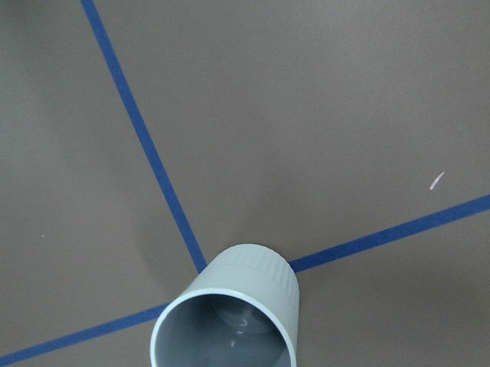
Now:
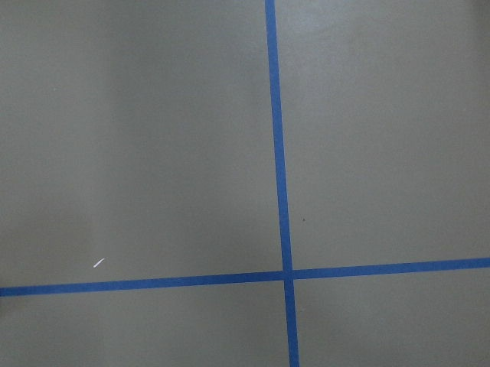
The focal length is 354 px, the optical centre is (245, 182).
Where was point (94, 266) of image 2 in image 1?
[431, 188]
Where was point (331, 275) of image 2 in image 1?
out of view
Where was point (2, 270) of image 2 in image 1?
[289, 235]
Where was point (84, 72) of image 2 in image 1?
out of view
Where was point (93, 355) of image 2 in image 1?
[466, 316]
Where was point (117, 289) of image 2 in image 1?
[479, 211]
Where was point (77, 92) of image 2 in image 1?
out of view
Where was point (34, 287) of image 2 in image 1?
[344, 246]
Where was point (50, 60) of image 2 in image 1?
out of view
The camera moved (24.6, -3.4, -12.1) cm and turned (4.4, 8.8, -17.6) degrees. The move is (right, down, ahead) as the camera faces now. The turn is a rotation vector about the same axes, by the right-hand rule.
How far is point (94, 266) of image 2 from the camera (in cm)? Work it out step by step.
Match in image 1: (431, 188)
Lens distortion: small
Without the rotation = (431, 188) rotated by (-4.4, -8.8, 17.6) degrees = (355, 259)
Parallax in x = 355 − 94 = 261 px
Pixels from centre = 355 − 245 = 110 px
Depth = (focal length × move right − pixels from centre × move ahead) / parallax = (354 × 24.6 − 110 × (-12.1)) / 261 = (8708.4 − (-1331)) / 261 = 10039.4 / 261 = 38.5 cm
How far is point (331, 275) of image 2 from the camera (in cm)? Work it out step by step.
Match in image 1: out of view, so can't triangulate
Estimated depth ≈ 36.7 cm
